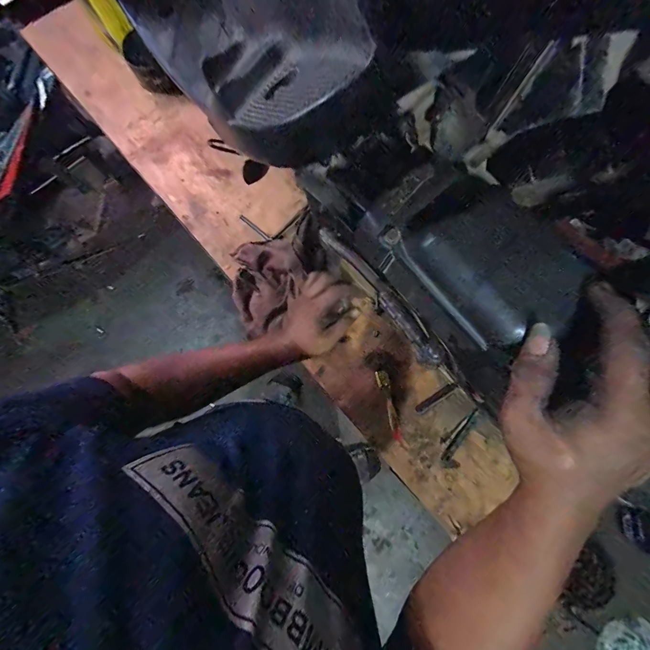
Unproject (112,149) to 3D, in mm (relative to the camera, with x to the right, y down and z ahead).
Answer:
(-946, -782, 1419)

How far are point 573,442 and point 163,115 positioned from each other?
100.4 cm

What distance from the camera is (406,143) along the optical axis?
28.8 cm

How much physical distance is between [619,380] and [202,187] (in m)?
0.783

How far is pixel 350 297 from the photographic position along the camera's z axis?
0.424m

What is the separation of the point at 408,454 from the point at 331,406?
0.520 feet

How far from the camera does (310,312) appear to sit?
1.417ft

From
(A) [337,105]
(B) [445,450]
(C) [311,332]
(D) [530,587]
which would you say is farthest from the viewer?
(B) [445,450]

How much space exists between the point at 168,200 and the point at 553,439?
78.0cm

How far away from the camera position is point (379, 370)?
60.2 cm

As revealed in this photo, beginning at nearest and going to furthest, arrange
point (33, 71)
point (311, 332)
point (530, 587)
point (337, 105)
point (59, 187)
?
1. point (530, 587)
2. point (337, 105)
3. point (311, 332)
4. point (33, 71)
5. point (59, 187)

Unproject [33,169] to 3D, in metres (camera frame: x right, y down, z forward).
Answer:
(-1.074, -0.572, 1.175)

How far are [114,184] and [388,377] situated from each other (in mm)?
1476

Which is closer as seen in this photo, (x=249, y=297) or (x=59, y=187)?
(x=249, y=297)

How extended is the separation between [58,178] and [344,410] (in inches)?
59.82

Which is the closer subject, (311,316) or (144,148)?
(311,316)

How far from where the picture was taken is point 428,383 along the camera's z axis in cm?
58.5

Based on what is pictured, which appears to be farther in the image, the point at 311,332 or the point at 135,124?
the point at 135,124

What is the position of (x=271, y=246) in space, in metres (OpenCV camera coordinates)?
(-0.107, -0.156, 0.632)

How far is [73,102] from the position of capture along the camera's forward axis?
1.024 m

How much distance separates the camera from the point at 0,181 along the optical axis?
101.3 centimetres

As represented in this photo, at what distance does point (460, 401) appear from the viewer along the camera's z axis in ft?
1.876

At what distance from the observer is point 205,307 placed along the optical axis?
68.5 cm
